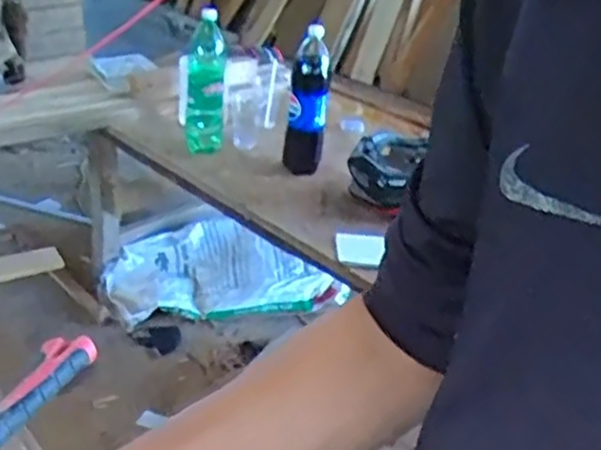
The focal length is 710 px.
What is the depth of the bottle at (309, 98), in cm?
158.2
